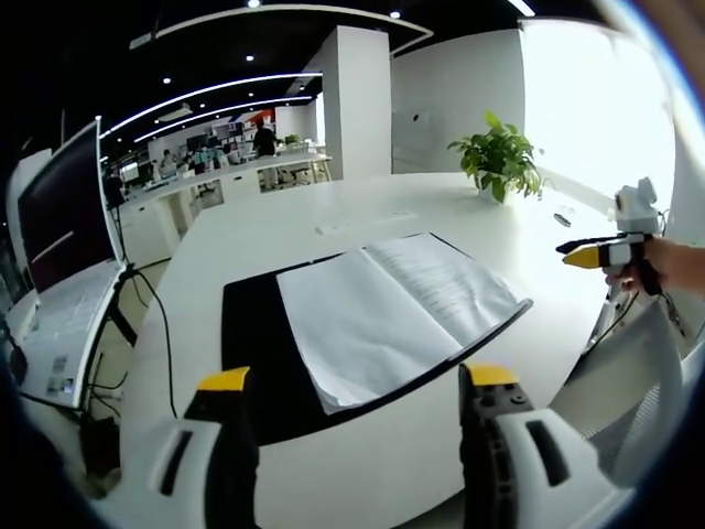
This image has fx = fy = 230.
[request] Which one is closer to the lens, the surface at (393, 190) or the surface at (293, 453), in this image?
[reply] the surface at (293, 453)
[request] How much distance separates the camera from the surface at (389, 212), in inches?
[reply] ~27.7 in
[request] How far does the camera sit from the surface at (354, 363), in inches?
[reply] ~10.4 in
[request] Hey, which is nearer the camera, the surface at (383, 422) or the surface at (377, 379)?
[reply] the surface at (383, 422)
